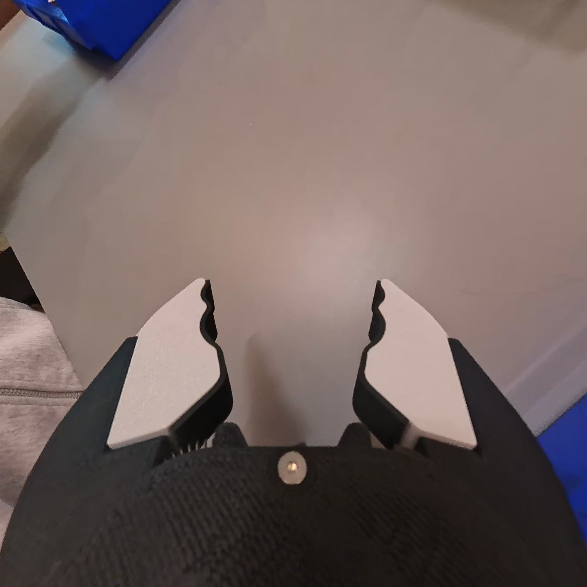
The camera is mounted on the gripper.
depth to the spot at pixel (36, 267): 282 mm
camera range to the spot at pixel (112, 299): 246 mm
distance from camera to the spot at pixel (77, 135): 322 mm
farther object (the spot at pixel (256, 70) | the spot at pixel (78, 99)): the spot at pixel (78, 99)
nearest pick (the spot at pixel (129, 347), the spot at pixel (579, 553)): the spot at pixel (579, 553)
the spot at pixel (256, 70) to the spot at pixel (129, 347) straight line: 324 mm
